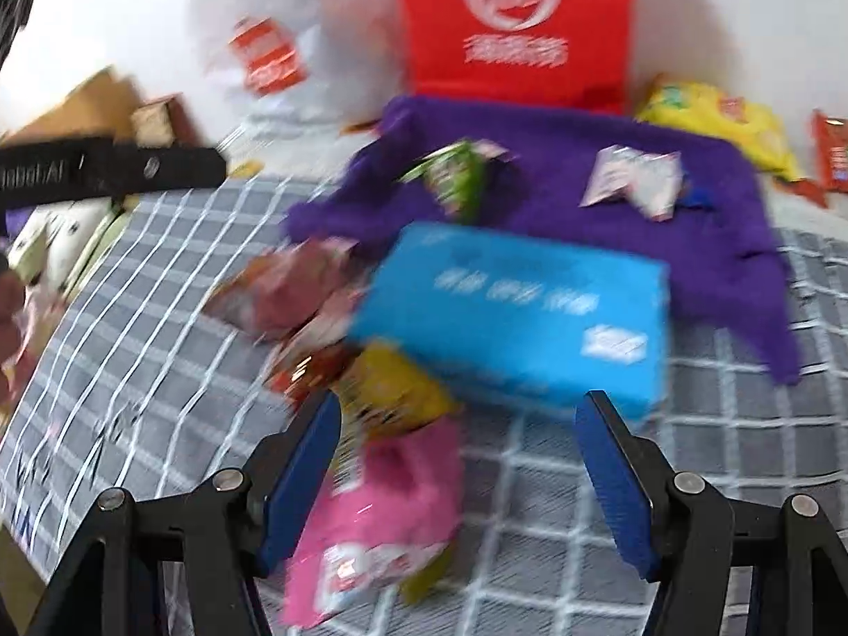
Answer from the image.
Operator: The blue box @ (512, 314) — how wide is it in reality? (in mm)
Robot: Approximately 90 mm.
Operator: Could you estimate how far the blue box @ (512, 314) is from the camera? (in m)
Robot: 0.205 m or so.
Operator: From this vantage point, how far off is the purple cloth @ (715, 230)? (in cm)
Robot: Maybe 29.9 cm.
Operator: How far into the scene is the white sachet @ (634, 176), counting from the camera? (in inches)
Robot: The depth is 12.5 in.
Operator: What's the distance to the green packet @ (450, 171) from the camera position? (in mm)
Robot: Maybe 306 mm.
